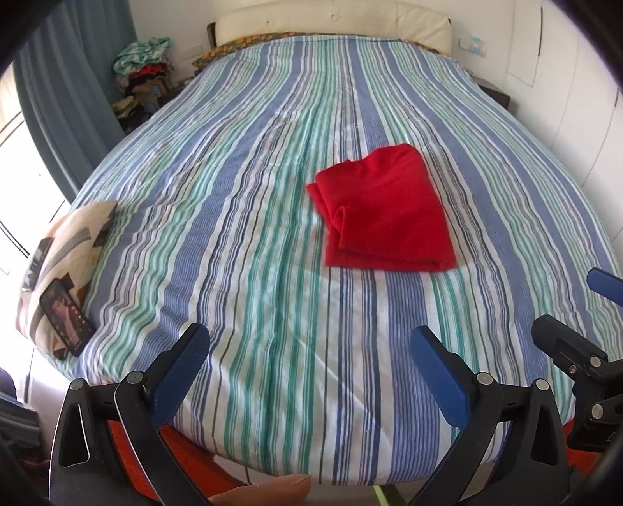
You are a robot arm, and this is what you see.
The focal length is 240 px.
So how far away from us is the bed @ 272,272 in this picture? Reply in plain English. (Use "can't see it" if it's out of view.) Seen from the camera, the bed @ 272,272 lies at a depth of 31.7 centimeters.
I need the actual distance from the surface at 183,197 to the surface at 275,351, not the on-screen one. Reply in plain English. The surface at 275,351 lies at a distance from the surface at 183,197 of about 38.4 centimeters.
